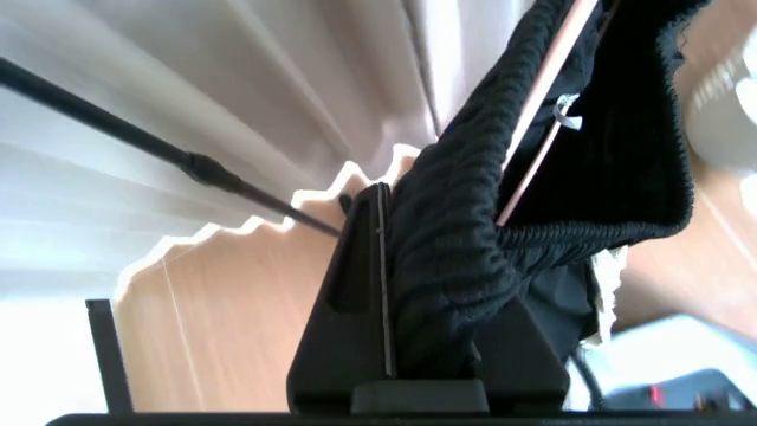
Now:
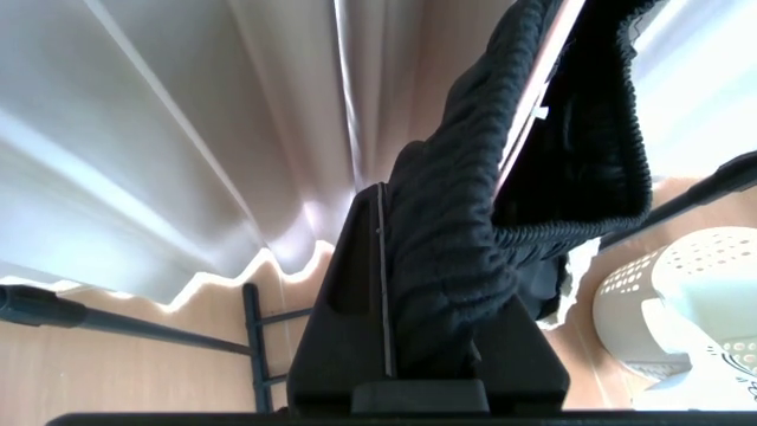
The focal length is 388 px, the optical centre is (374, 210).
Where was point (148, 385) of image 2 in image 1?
[287, 294]
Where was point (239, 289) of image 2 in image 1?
[335, 200]
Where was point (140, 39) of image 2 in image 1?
out of view
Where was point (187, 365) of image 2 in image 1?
[312, 273]
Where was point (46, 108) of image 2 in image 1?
[165, 39]
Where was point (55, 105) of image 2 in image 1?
[169, 35]
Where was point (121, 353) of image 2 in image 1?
[258, 275]
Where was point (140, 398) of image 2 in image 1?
[284, 305]
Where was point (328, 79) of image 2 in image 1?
out of view
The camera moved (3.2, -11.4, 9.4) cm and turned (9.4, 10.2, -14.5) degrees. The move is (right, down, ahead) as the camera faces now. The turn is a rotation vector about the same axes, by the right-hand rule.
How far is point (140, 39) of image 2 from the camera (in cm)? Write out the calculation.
Same point in image 1: out of view, so can't triangulate
Depth ~ 38.2 cm
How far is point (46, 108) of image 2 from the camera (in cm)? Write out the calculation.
Same point in image 1: (165, 39)
Lens distortion: small
Corrected for the turn = (165, 39) rotated by (-9.4, -10.2, 14.5) degrees = (132, 40)
Disparity in x = 132 - 46 = 86 px
Pixels from centre = 132 - 374 = -242 px
Depth = (focal length * move right - pixels from centre * move ahead) / disparity = (388 * 3.2 - (-242) * 9.4) / 86 = (1241.6 - (-2274.8)) / 86 = 3516.4 / 86 = 40.9 cm
